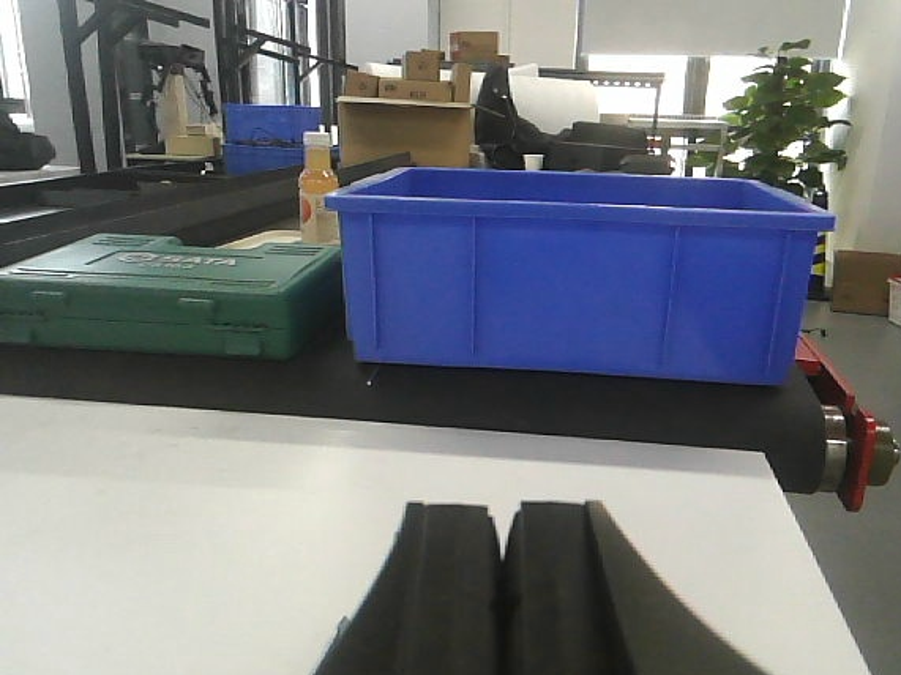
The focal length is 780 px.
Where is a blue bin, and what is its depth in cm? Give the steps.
Location: (576, 273)
Edges: (343, 258), (807, 285)
Size in pixels = sqrt((807 - 343)^2 + (285 - 258)^2) = 465 px
Actual size ≈ 44.4 cm
Distance from the camera = focal length * actual size / size in pixels = 780 * 44.4 / 465 = 74.5 cm
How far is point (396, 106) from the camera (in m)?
2.645
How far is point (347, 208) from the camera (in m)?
0.742
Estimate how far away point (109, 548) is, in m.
0.542
